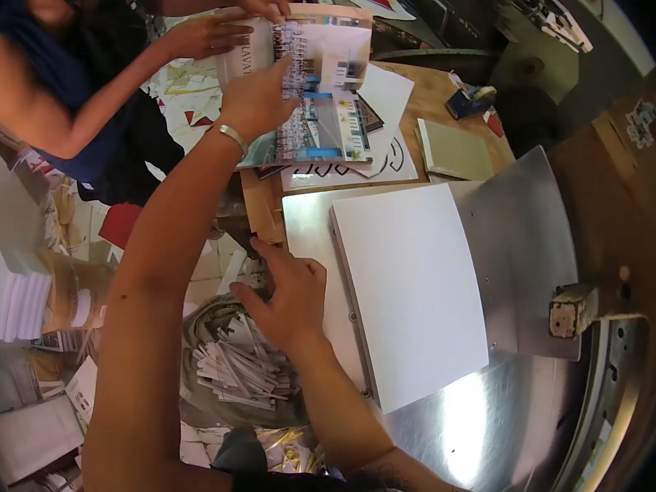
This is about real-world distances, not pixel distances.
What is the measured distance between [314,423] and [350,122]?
53.1cm

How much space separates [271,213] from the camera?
0.467m

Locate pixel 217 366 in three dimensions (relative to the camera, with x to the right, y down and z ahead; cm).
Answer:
(-32.1, 35.8, 63.8)

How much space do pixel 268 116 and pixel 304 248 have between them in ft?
0.655

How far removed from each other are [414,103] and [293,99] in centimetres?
35.2

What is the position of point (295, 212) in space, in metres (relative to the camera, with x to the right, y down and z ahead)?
(-0.050, -0.052, 0.388)

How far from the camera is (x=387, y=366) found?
0.313 m

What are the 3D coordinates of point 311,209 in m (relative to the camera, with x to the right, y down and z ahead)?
(-0.026, -0.057, 0.394)

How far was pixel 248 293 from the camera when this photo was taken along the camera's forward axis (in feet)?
0.996

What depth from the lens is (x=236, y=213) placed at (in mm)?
488

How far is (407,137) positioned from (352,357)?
1.509ft

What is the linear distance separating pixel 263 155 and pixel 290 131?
74 mm

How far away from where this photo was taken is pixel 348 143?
462 mm

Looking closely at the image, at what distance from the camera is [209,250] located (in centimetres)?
107.1

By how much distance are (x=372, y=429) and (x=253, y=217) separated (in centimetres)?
40.9

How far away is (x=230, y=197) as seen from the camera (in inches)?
19.05

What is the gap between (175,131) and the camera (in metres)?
1.176

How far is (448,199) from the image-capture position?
0.373 meters
